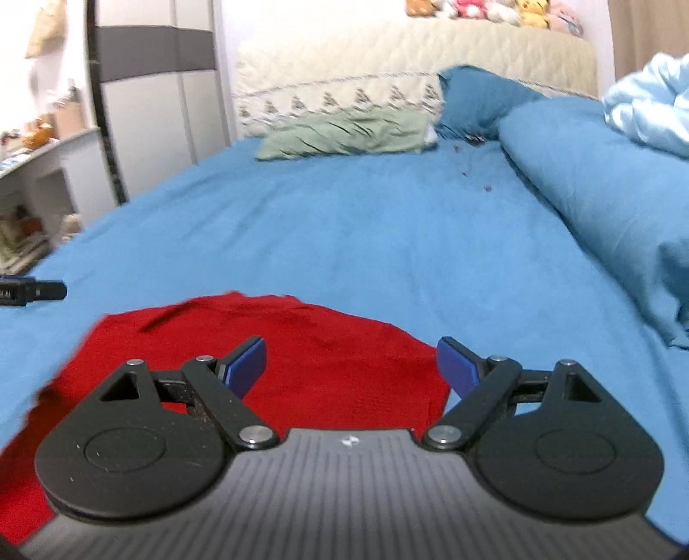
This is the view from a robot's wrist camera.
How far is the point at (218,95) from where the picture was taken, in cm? Roughly 145.6 cm from the viewpoint.
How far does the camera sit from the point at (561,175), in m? It's 0.472 m away.
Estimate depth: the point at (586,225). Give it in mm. Depth: 383 mm.
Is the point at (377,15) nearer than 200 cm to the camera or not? Yes
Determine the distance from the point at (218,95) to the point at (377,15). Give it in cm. They're about 94.4 cm apart.
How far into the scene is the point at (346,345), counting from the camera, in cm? Estimated at 30.8 cm.
